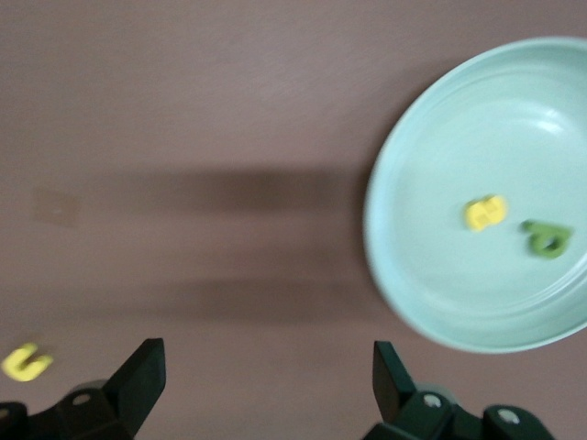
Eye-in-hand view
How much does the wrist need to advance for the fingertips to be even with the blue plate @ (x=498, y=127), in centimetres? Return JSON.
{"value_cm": 7.5}
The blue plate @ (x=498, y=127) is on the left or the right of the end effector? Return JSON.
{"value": "right"}
